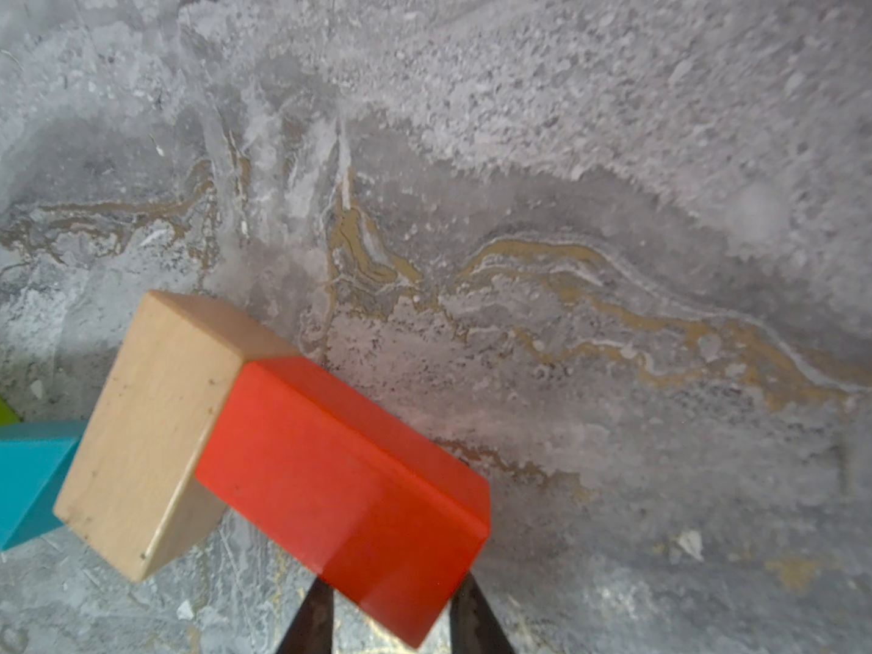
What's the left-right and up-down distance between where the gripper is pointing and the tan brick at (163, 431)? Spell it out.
Left: fifty-three millimetres; up: thirty-three millimetres
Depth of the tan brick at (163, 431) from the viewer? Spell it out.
Ninety-three millimetres
